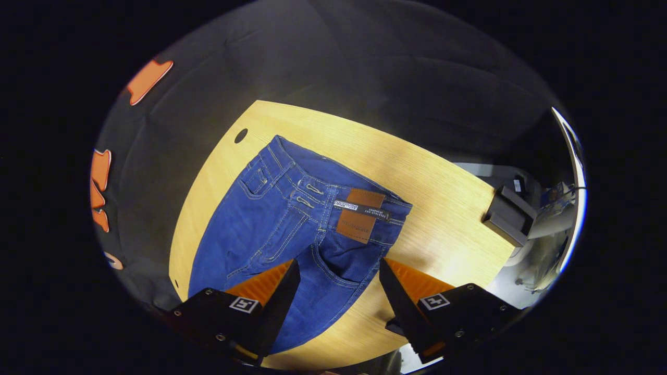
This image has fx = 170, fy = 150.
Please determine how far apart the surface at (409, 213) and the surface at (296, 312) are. The surface at (409, 213) and the surface at (296, 312) sit about 21.1 cm from each other.
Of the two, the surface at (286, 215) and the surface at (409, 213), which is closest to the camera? Of the surface at (286, 215) and the surface at (409, 213), the shallower in depth is the surface at (409, 213).
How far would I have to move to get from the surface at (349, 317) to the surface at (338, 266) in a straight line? Between the surface at (349, 317) and the surface at (338, 266), the distance is 8.9 cm.
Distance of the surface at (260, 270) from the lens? The z-distance from the camera to the surface at (260, 270) is 20.8 cm.
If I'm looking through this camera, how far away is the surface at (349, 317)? From the viewpoint of this photo, the surface at (349, 317) is 15.3 cm away.
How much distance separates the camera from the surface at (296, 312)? Relative to the camera, the surface at (296, 312) sits at a depth of 16.5 cm.
